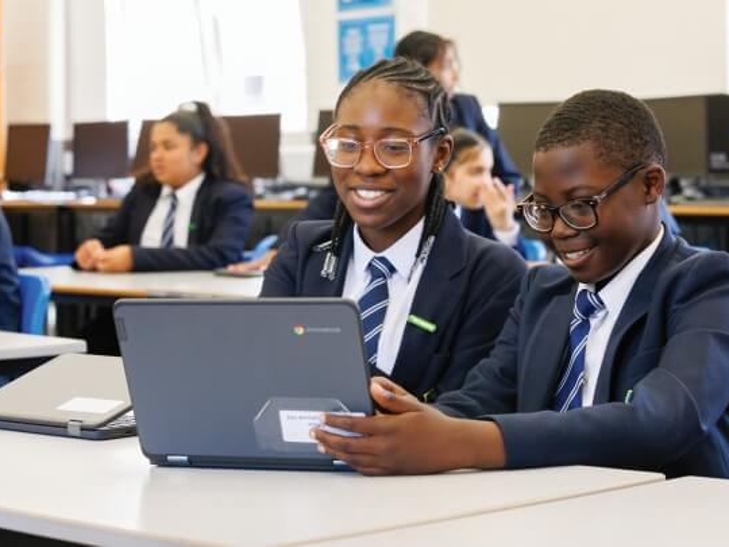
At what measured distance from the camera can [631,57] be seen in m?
6.80

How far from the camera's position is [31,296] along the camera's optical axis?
3.70 m

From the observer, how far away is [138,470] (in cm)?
172

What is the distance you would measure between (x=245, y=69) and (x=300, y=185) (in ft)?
3.38

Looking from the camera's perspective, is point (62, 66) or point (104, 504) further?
point (62, 66)

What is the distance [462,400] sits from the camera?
210 cm

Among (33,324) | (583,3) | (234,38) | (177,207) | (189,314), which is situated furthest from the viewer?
(234,38)

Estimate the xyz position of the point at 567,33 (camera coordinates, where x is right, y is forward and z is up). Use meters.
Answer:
(0.96, 7.01, 1.14)

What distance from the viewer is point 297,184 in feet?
26.0

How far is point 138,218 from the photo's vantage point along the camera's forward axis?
567 centimetres

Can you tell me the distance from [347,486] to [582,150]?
62cm

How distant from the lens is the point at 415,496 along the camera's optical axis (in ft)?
5.02

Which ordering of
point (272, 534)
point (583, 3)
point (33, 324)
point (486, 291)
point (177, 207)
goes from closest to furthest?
1. point (272, 534)
2. point (486, 291)
3. point (33, 324)
4. point (177, 207)
5. point (583, 3)

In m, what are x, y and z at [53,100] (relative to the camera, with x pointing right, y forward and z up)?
(-1.93, 9.15, 1.07)

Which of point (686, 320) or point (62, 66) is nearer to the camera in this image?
point (686, 320)

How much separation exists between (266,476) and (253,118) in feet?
19.8

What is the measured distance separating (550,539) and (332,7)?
6.86 metres

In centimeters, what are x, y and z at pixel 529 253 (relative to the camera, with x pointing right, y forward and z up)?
(56, 503, 7)

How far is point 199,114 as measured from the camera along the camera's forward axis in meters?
5.60

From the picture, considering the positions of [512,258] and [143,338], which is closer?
[143,338]

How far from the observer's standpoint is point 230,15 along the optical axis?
8.59 m

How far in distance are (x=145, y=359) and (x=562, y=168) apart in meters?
0.63

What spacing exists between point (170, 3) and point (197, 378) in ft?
24.4
